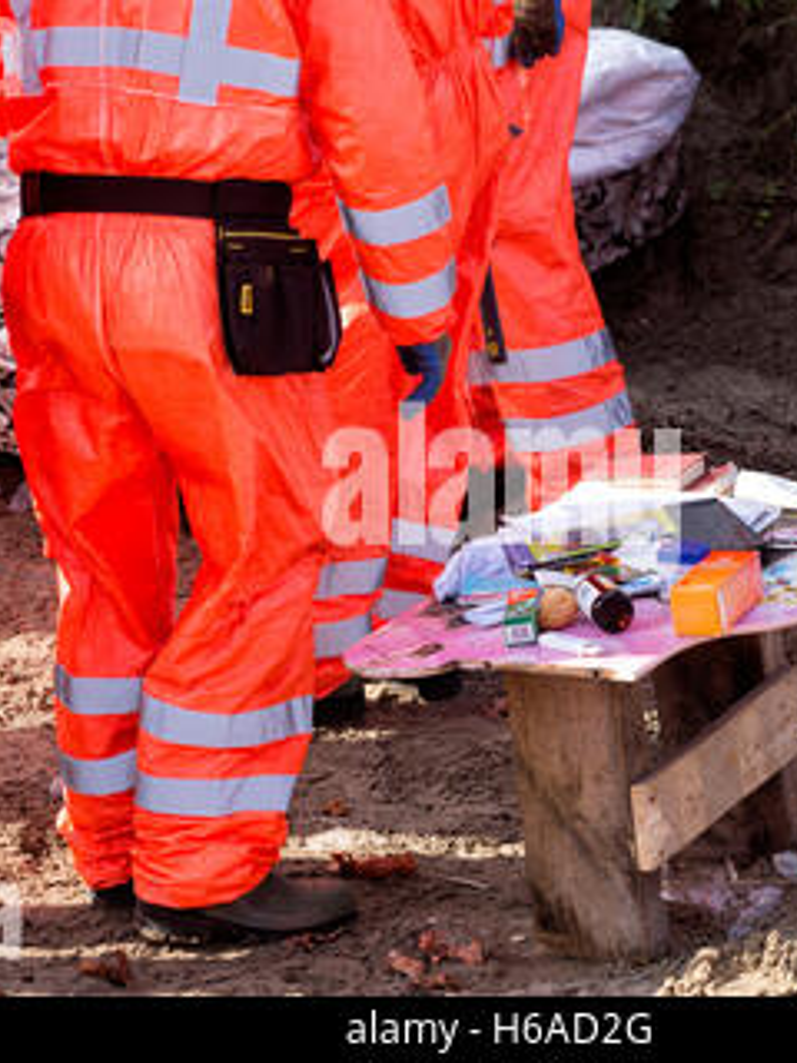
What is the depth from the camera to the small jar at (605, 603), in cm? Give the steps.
Edges: (606, 577), (606, 633)
True span across the view ≈ 10.5 cm
Span in pixels = 633 − 577 = 56 px
Focal length ≈ 3880 px
Distance from the camera = focal length × true span / span in pixels = 3880 × 10.5 / 56 = 727.5 cm
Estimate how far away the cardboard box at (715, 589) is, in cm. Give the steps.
Edges: (669, 594), (763, 594)
True span across the view ≈ 17.3 cm
Span in pixels = 763 − 669 = 94 px
Distance from the camera = focal length × true span / span in pixels = 3880 × 17.3 / 94 = 714.1 cm
